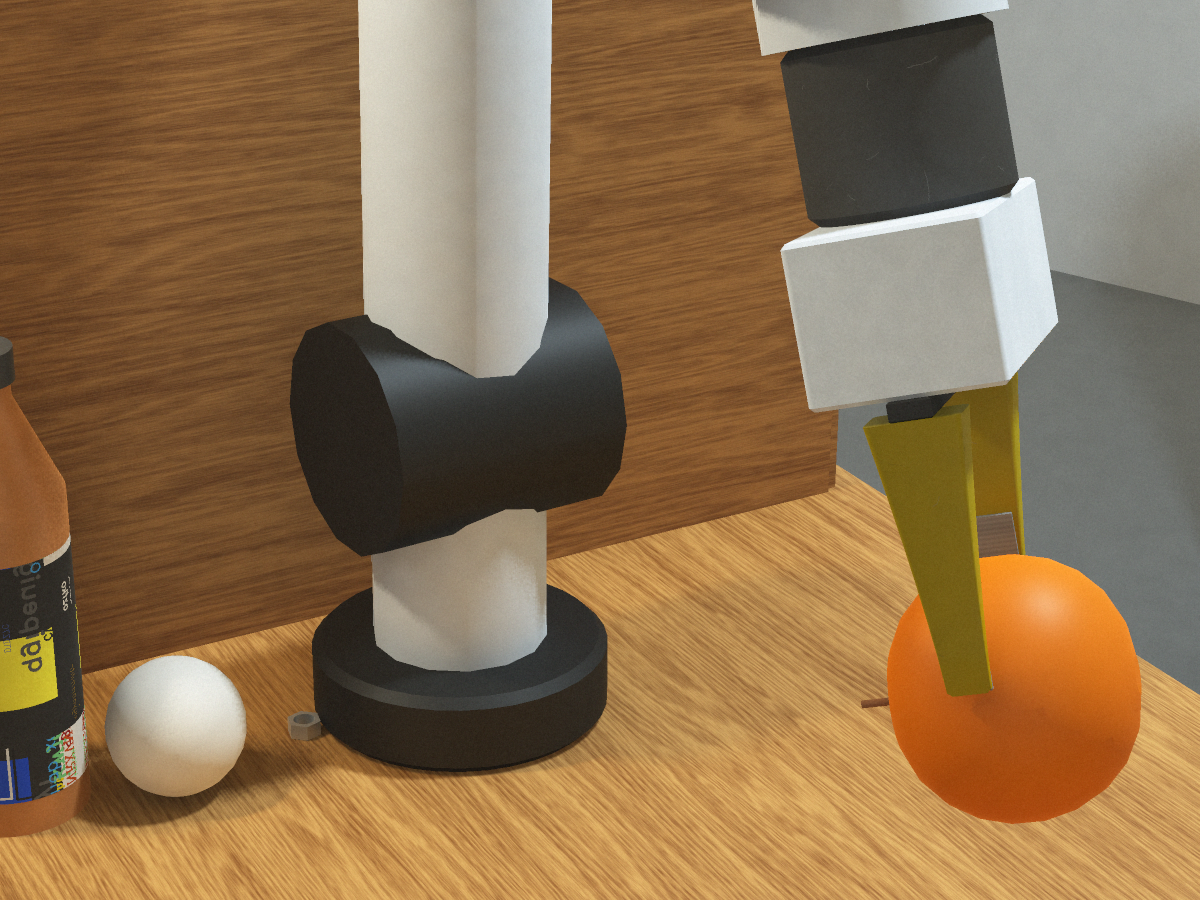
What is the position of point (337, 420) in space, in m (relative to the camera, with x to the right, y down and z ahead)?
(-0.106, -0.012, 1.024)

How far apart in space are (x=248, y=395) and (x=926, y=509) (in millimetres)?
469

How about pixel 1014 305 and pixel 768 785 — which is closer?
pixel 1014 305

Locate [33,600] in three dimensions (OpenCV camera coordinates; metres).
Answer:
(-0.217, 0.058, 0.965)

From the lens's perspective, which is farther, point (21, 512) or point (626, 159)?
point (626, 159)

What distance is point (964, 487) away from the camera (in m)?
0.718

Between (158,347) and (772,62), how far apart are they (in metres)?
0.328

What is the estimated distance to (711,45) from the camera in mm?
1182

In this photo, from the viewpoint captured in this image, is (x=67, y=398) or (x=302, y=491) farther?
(x=302, y=491)

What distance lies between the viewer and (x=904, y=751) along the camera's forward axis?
77.8 cm

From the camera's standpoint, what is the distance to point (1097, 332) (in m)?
3.637

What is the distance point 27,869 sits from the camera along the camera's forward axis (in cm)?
97.6

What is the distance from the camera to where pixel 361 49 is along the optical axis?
3.213 ft

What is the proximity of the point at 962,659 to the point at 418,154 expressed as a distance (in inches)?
13.30

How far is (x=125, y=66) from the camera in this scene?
3.401 ft

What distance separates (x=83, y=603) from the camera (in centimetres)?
111.2

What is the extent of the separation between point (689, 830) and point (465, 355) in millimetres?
209
